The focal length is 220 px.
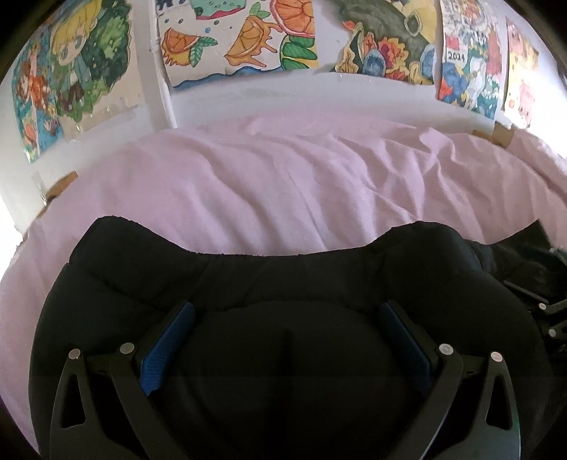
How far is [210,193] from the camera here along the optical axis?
16.7 centimetres

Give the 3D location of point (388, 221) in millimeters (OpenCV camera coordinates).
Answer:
(97, -13, 189)

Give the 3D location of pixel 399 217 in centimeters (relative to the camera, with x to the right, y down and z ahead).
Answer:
(11.2, -1.8, 19.1)

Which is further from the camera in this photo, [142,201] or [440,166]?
[440,166]

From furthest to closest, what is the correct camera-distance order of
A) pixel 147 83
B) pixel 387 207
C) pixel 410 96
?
pixel 410 96 > pixel 147 83 > pixel 387 207

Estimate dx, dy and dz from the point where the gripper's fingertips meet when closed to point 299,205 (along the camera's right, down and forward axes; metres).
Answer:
(0.012, -0.059, 0.043)

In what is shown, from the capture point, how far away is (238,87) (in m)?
0.29

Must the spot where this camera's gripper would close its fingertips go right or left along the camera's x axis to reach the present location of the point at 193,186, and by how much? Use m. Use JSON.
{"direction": "left", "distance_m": 0.078}

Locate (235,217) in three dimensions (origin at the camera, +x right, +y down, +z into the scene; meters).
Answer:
(-0.036, -0.014, 0.158)

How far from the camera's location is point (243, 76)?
10.89 inches

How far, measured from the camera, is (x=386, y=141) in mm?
258

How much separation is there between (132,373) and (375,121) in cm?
39.3

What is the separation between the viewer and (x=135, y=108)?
274mm

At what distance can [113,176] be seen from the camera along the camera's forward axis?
0.18 meters

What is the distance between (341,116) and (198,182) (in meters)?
0.25

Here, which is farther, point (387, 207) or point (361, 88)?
point (361, 88)

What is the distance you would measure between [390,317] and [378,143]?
23.9cm

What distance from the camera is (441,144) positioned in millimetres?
263

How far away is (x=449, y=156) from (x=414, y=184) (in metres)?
0.15

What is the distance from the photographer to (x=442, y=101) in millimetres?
304

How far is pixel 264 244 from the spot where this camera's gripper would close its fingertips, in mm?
38

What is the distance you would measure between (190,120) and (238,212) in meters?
0.28

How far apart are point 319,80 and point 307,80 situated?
0.02 metres

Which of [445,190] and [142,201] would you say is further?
[445,190]

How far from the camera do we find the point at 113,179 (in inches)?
6.92

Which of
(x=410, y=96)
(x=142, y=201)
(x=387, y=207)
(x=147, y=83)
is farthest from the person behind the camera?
(x=410, y=96)

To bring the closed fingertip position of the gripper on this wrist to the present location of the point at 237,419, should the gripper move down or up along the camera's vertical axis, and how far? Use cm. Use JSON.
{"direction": "down", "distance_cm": 3.7}
